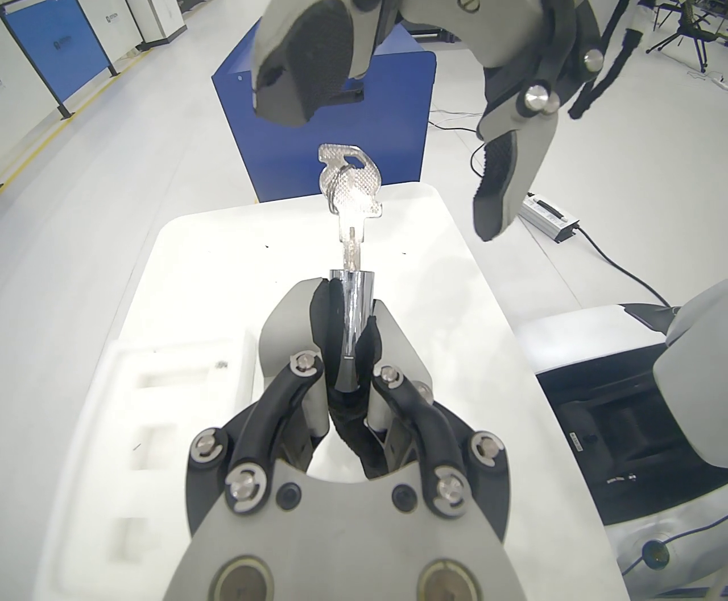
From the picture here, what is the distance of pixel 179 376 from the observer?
0.350 meters

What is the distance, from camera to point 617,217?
132.9 cm

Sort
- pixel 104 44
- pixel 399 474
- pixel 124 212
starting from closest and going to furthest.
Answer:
pixel 399 474 < pixel 124 212 < pixel 104 44

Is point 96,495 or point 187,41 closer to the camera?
point 96,495

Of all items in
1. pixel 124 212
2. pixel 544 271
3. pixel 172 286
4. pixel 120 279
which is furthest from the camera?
pixel 124 212

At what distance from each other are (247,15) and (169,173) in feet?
17.469

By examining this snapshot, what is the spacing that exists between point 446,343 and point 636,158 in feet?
7.758

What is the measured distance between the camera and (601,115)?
1953 mm

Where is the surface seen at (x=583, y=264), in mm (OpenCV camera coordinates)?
(1054, -183, 1177)

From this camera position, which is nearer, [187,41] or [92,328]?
[92,328]

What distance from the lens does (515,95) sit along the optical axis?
0.104 m

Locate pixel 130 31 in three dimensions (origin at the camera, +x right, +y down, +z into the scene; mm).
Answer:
(-3524, -4422, 3860)

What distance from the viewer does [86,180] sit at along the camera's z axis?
6.387ft

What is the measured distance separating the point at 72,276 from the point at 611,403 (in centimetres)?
226.7

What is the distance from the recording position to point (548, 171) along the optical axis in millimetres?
1582

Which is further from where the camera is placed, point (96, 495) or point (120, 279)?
point (120, 279)

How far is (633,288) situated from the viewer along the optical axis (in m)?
1.086

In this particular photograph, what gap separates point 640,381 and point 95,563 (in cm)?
99.4

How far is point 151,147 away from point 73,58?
263.3 cm

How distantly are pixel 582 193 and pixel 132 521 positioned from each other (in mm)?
2118

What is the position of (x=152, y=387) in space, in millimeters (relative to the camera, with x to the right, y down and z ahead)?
(-255, 106, 343)

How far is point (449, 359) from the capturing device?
36.4 cm

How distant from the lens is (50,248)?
153.0 cm
